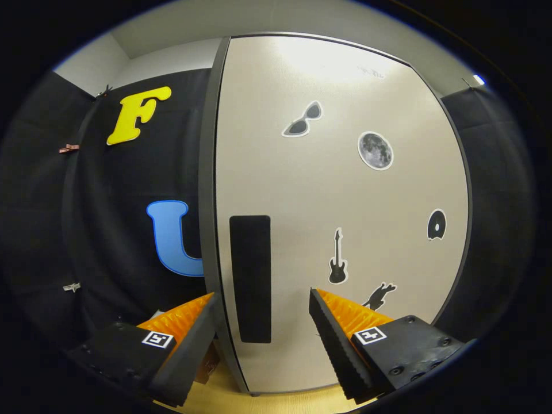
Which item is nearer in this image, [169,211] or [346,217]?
[346,217]

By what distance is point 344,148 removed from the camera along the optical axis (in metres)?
0.178

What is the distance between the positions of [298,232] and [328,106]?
0.161m

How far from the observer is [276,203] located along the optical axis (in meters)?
0.168

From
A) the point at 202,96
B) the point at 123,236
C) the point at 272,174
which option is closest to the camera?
the point at 272,174

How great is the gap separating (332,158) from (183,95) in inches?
30.65

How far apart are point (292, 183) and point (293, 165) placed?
0.020 metres

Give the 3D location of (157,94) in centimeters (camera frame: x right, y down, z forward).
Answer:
(-51.3, -59.0, 56.3)

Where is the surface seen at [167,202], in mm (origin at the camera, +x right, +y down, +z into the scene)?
(-356, -20, 545)

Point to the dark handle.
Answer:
[250,279]

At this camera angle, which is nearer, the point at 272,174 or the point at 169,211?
the point at 272,174

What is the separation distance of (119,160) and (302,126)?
27.95 inches

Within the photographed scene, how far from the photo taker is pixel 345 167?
0.177 m

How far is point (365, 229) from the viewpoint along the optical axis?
178 millimetres

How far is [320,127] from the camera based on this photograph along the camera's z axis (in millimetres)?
176

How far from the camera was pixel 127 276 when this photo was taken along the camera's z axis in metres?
0.481

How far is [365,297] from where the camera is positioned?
177mm

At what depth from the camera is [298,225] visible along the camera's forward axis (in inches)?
6.71
